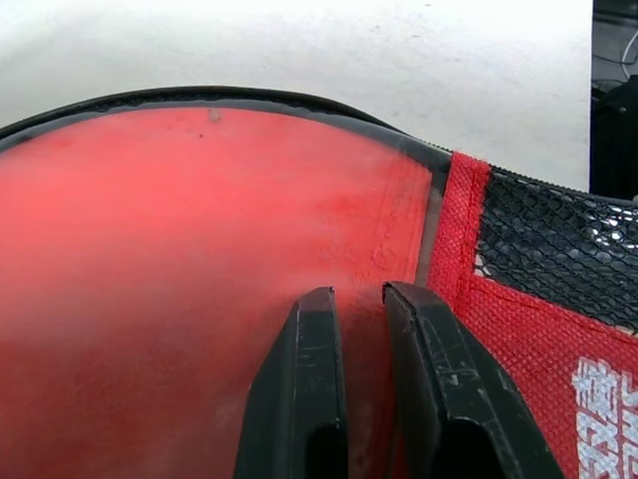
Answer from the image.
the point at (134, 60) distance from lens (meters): 0.22
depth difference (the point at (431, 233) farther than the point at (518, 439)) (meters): 0.06
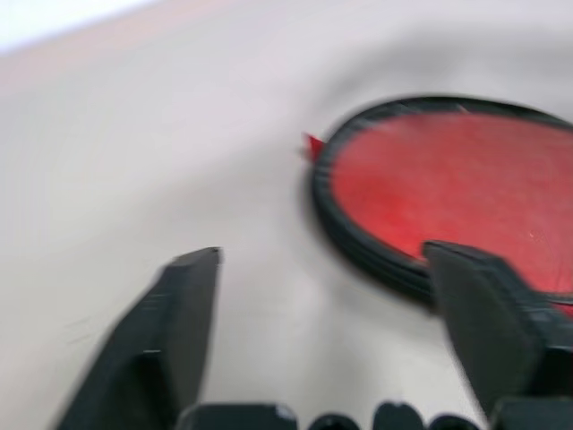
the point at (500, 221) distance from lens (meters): 0.18
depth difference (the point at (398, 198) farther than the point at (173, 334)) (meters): 0.13
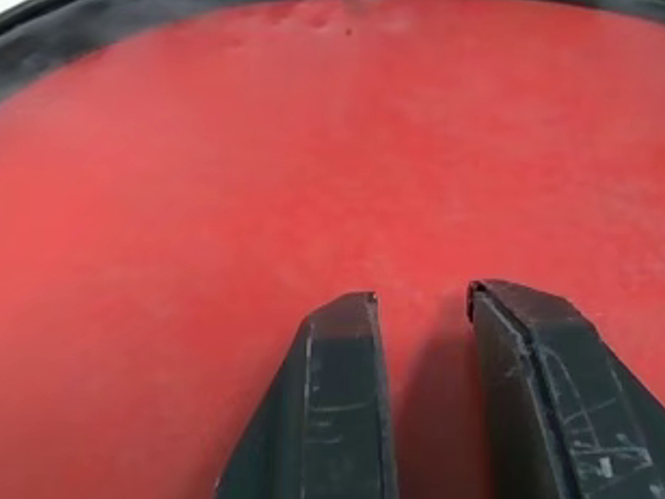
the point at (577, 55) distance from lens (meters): 0.14
